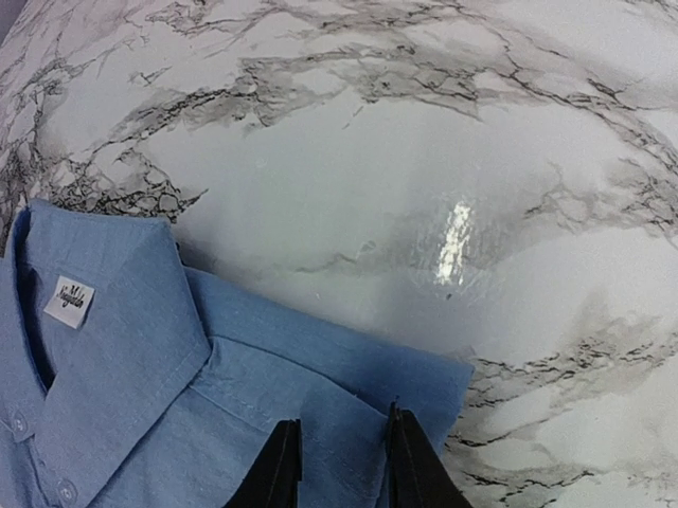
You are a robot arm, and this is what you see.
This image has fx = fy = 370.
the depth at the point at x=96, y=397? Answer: around 4.6 inches
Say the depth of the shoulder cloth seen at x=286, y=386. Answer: around 4.3 inches
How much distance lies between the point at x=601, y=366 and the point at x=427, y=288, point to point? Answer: around 2.8 inches
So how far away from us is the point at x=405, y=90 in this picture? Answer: around 5.4 inches
